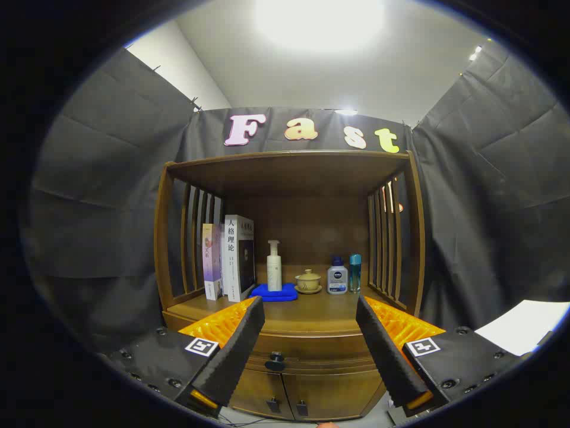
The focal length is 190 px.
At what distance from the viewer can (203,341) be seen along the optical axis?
70mm

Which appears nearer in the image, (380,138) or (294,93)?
(380,138)

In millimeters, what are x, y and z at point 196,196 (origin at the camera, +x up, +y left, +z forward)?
(61, 264, 536)

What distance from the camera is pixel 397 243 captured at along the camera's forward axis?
37.9 cm

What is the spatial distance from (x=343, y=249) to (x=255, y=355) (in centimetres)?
47.4

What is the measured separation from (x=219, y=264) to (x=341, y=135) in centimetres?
125.9

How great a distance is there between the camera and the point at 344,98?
2.466m

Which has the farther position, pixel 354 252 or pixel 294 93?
pixel 294 93

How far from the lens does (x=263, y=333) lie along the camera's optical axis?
0.292 metres

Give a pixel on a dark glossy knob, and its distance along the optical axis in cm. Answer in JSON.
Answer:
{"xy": [275, 361], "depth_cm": 26.2}

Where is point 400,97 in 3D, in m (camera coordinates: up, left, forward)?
(2.061, -1.618, 2.026)

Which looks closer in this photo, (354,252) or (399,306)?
(399,306)

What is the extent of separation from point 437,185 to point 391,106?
222.5 centimetres

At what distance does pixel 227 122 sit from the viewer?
4.361ft

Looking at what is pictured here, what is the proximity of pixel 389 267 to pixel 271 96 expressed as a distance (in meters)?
3.424

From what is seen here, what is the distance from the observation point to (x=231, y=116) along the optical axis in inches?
53.14

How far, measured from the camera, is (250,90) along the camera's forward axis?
263.4 cm

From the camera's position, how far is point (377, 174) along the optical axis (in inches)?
16.91

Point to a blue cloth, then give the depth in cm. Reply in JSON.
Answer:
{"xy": [281, 295], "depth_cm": 48.8}
